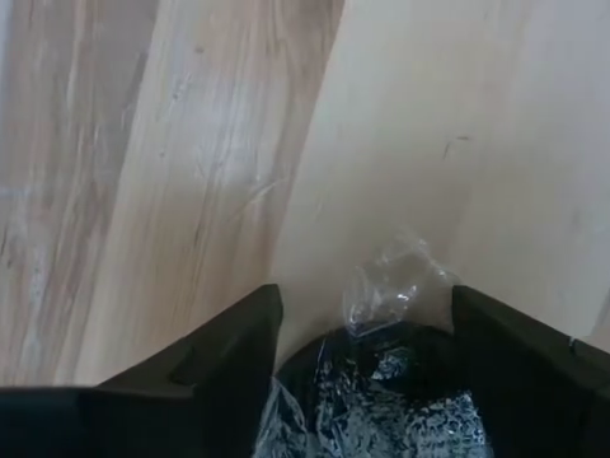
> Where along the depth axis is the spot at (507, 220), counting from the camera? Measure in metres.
0.100 m
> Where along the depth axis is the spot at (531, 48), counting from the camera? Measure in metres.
0.093 m
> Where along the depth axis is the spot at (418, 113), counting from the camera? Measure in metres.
0.098 m
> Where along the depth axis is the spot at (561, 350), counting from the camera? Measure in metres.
0.066 m
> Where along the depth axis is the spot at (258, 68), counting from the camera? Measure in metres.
0.099 m
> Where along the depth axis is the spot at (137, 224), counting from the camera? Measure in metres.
0.108 m
